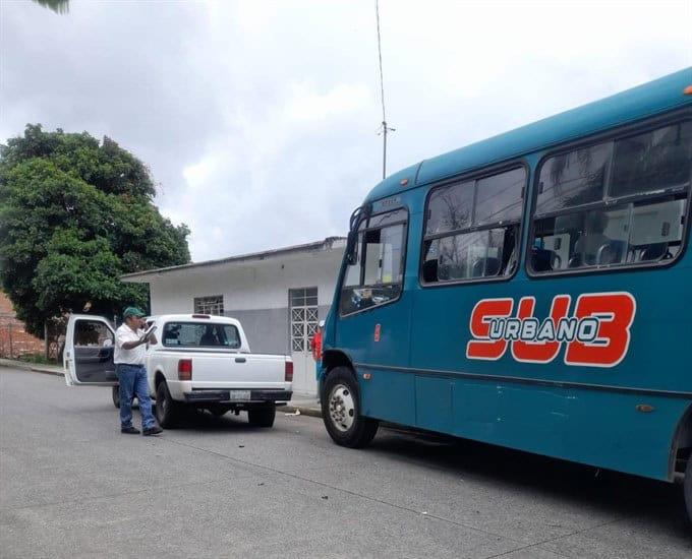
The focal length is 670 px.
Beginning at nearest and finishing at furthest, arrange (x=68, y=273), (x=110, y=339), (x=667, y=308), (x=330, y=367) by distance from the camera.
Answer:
(x=667, y=308), (x=330, y=367), (x=110, y=339), (x=68, y=273)

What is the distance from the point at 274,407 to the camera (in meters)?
10.6

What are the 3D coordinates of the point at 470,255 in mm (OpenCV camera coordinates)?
(1237, -237, 6637)

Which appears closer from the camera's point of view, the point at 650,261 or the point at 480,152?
the point at 650,261

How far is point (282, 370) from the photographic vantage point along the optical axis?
10227 millimetres

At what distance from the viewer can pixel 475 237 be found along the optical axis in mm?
6598

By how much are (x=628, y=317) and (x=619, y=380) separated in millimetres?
485

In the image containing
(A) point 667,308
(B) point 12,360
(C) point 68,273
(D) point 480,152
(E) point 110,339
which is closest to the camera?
(A) point 667,308

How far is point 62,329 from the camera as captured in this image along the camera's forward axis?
2856cm

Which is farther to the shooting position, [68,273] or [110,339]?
[68,273]

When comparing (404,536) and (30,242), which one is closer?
(404,536)

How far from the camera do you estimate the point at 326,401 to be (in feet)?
29.1

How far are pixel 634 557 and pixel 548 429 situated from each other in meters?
1.30

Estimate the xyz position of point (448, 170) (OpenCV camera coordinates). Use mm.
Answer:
(1080, -1155, 7062)

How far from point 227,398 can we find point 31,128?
21238 mm

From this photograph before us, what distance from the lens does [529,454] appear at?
8234 mm

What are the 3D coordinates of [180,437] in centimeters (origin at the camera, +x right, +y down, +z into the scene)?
(-235, 225, 951)

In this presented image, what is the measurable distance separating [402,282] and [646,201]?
300cm

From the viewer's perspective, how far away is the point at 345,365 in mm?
8633

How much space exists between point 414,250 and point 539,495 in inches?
111

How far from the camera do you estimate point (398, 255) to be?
768 cm

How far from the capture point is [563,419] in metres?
5.49

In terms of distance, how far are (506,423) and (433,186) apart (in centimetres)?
267
